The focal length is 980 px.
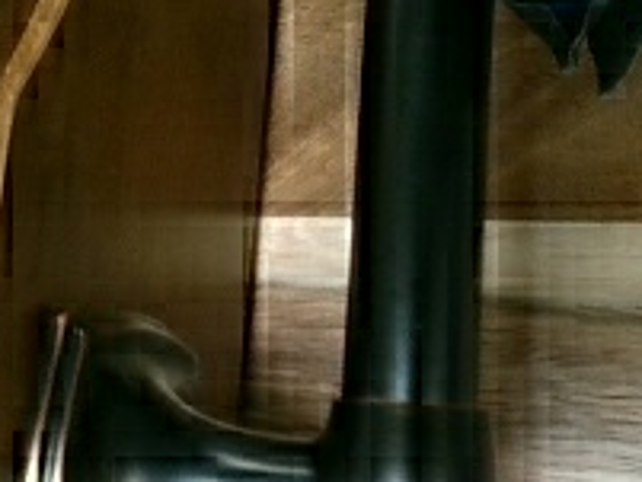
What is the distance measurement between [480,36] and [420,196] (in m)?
0.030

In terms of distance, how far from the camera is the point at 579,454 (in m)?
0.203

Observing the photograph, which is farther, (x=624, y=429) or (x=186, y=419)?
(x=624, y=429)

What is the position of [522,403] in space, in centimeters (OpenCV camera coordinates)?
(4.3, 3.5, 20.9)

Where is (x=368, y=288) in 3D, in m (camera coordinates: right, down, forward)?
(0.008, 0.008, 0.154)

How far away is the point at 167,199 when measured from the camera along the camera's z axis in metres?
0.190

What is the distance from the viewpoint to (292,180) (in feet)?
0.768

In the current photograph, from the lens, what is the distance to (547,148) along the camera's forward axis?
217mm

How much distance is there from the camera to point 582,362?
0.677 feet

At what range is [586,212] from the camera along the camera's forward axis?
0.212m

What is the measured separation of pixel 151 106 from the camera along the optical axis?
18.5cm

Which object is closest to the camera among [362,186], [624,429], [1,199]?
[1,199]

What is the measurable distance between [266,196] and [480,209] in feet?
0.280

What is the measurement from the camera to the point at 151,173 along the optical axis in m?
0.183

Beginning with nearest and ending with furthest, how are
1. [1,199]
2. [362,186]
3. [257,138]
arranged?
[1,199] → [362,186] → [257,138]

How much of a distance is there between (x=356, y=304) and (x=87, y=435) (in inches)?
1.75

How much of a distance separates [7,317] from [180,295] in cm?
5.6

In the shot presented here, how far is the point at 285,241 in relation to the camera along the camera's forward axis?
0.759ft

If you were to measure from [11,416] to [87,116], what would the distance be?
0.050 m

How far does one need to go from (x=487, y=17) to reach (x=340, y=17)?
81 mm

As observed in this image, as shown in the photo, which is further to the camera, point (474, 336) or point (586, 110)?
point (586, 110)

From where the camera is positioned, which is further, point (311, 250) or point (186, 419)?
point (311, 250)

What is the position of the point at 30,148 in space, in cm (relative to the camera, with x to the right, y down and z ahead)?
(-4.2, -1.3, 14.7)
